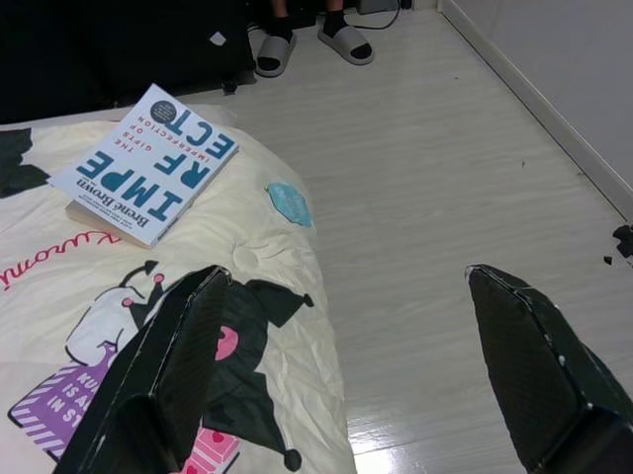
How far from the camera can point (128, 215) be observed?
0.47 m

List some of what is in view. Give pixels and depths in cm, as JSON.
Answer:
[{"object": "book", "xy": [148, 164], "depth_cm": 51.8}]

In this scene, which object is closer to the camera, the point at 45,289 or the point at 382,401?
the point at 45,289

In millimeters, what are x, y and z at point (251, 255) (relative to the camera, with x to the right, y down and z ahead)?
(-81, 22, 469)

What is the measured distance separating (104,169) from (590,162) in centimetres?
111.6

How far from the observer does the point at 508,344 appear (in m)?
0.09

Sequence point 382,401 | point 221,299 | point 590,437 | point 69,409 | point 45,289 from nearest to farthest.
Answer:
point 590,437 → point 221,299 → point 69,409 → point 45,289 → point 382,401

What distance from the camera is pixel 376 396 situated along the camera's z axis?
80.1 centimetres

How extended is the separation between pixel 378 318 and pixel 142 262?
57.5cm

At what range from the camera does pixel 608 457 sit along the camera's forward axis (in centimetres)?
6.6

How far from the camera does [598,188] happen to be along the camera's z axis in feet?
3.47

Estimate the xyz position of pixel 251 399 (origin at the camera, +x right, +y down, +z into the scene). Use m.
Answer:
(-0.058, 0.133, 0.333)

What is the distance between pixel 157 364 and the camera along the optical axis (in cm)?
7.1

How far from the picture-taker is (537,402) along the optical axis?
0.258 ft

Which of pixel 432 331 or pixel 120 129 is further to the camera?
pixel 432 331

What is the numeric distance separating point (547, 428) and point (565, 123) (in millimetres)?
1256

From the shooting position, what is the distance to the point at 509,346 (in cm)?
9.0

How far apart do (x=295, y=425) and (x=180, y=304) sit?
290 mm
